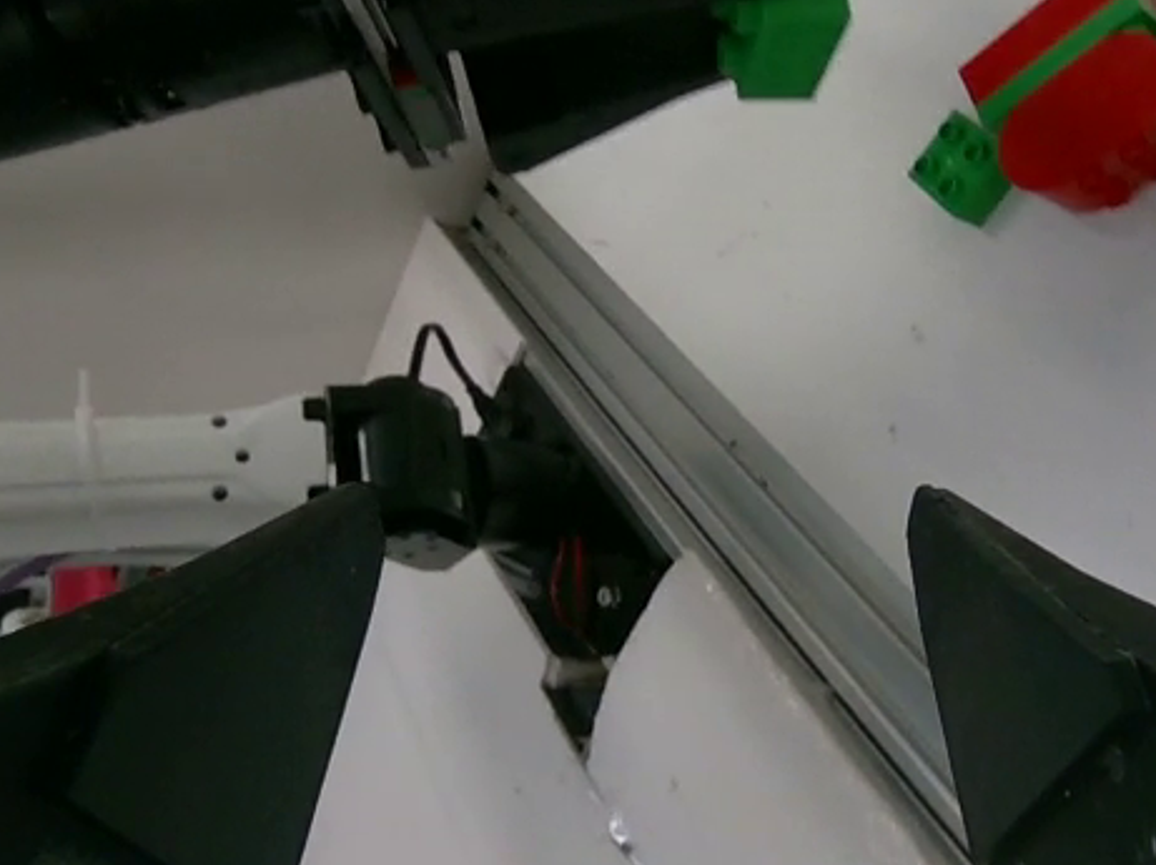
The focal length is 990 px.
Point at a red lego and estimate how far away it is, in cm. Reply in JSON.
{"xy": [1127, 114], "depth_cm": 31.4}
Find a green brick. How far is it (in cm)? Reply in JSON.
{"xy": [783, 38], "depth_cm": 21.3}
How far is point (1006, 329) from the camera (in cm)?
37.2
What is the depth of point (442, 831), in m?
0.641
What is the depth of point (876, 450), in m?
0.412
